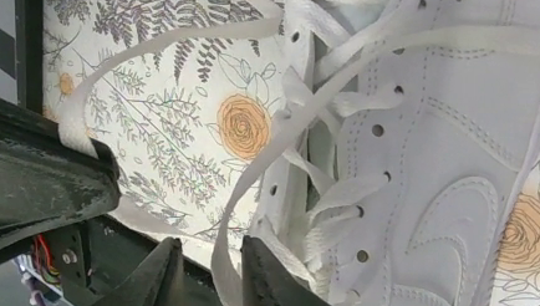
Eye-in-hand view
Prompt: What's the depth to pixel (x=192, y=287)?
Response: approximately 39.3 cm

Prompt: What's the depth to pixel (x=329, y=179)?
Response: approximately 17.3 cm

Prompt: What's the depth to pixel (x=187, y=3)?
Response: approximately 30.8 cm

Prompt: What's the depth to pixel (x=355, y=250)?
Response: approximately 17.3 cm

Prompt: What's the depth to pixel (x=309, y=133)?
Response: approximately 17.9 cm

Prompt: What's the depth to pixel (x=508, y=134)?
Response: approximately 18.7 cm

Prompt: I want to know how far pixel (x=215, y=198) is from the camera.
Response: approximately 34.8 cm

